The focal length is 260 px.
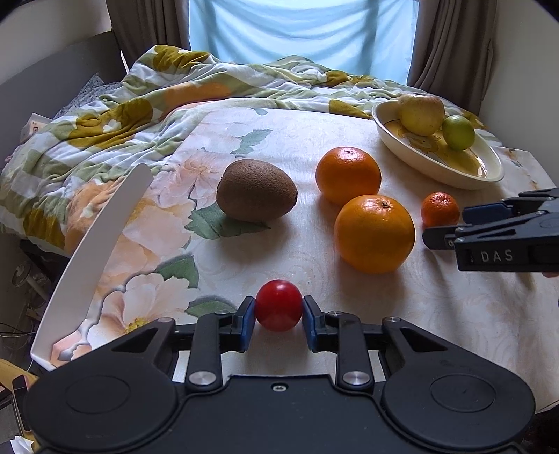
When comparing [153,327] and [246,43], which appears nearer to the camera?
[153,327]

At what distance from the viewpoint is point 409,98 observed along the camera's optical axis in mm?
274

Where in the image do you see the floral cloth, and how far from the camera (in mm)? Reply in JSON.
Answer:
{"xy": [279, 139], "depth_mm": 290}

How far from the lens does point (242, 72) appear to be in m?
0.746

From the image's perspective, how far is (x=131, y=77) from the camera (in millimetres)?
745

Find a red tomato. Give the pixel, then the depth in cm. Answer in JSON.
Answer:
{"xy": [278, 309], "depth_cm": 13.0}

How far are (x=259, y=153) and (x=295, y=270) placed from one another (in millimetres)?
150

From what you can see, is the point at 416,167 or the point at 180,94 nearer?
the point at 416,167

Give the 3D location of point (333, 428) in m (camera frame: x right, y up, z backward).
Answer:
(0.012, -0.039, -0.045)

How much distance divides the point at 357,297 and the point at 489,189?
0.843 feet

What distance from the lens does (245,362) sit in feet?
0.463

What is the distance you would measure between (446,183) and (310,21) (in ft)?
4.558

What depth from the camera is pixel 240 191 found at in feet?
0.604

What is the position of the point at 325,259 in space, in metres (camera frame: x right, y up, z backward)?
(0.033, -0.011, -0.187)

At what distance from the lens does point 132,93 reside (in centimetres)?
75.6

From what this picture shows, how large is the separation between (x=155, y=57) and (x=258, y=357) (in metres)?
1.149

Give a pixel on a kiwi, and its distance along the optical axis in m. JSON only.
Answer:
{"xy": [256, 190], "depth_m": 0.185}

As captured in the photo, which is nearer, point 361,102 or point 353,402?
point 353,402

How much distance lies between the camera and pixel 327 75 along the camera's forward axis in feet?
3.067

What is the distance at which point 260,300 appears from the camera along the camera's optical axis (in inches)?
5.32
